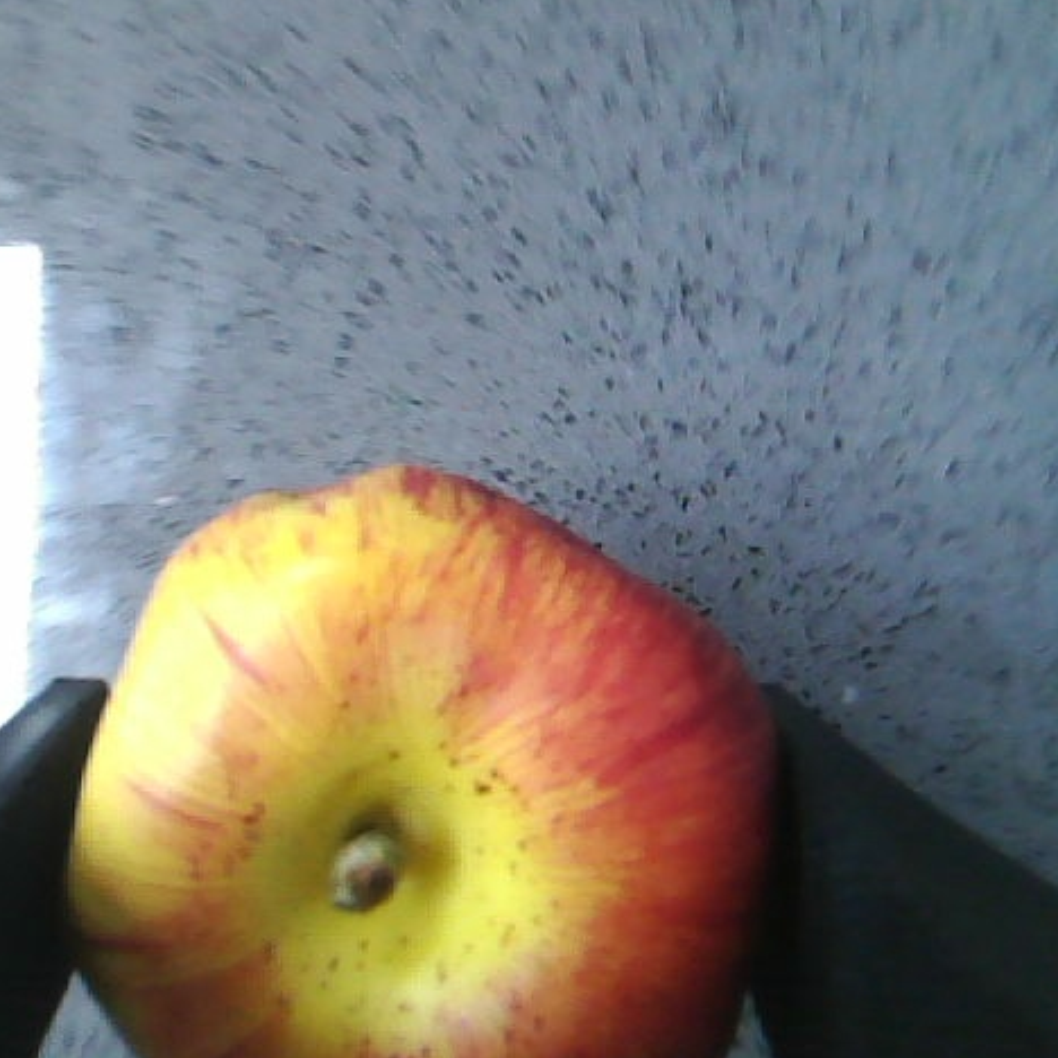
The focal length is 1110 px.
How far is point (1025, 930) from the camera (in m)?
0.073
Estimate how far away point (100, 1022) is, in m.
0.200
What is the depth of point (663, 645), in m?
0.095
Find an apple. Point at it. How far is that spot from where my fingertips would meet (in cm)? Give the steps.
Where the fingertips would meet: at (428, 749), depth: about 12.0 cm
Apple: at (428, 781), depth: about 9.2 cm
Ahead = object depth - fingertip depth = 9.2 - 12.0 = -2.8 cm
Right of the fingertips: about 0.0 cm
Down from the fingertips: about -0.4 cm
Total distance = sqrt(ahead^2 + right^2 + down^2) = sqrt((-2.8)^2 + 0.0^2 + (-0.4)^2) = 2.8 cm
